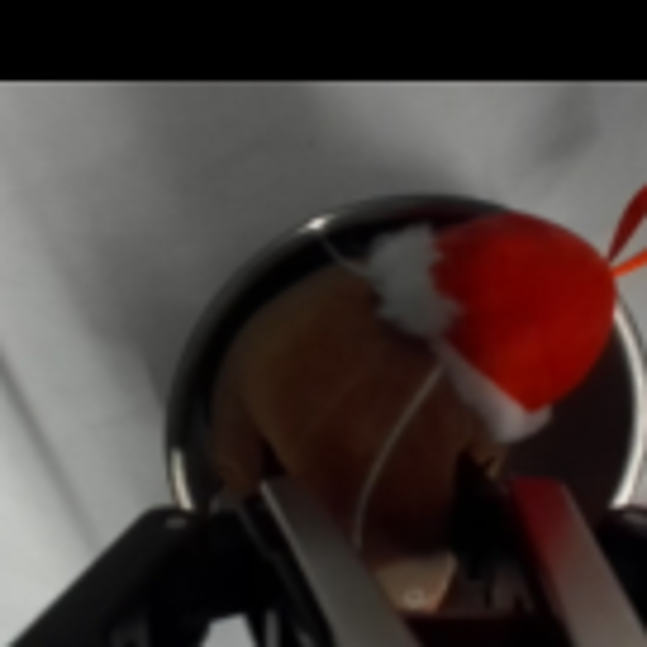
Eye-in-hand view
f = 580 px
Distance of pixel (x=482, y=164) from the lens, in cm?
19.6 centimeters.

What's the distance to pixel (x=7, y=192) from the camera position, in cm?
18.1 centimeters.

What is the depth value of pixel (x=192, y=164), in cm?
18.6 centimeters.

